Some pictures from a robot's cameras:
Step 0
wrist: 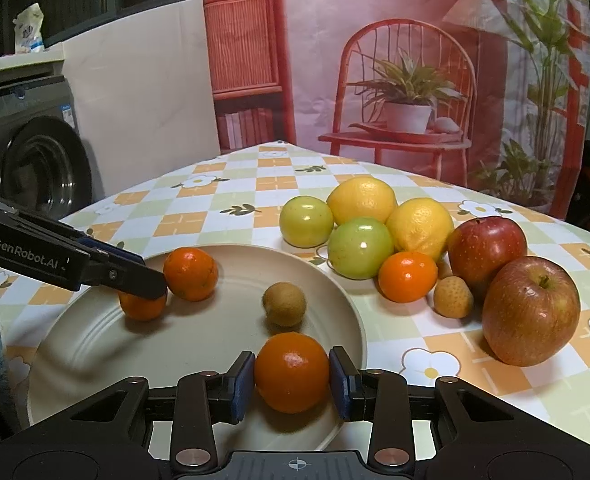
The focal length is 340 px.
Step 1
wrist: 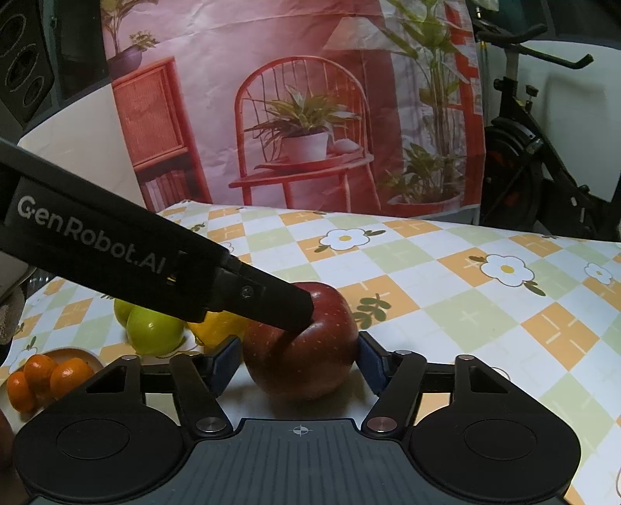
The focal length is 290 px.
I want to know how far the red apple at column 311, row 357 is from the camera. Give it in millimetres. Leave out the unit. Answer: 122
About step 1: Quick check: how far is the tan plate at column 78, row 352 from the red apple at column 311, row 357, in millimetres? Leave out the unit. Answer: 197
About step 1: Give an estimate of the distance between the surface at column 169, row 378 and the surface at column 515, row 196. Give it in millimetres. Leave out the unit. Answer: 1254
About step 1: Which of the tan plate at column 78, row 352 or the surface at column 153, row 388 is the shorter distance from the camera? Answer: surface at column 153, row 388
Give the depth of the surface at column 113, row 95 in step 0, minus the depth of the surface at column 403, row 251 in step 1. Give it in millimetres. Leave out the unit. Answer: 793
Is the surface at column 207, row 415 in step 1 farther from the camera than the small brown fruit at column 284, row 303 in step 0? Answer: No.
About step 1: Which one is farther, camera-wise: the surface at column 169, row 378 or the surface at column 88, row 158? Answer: surface at column 88, row 158
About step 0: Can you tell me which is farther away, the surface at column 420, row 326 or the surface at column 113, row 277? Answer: surface at column 420, row 326
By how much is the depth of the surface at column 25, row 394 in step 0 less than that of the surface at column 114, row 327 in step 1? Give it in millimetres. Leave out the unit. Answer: 95
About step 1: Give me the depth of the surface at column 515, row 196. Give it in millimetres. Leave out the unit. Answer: 883
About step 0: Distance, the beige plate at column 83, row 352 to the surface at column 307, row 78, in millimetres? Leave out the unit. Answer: 826
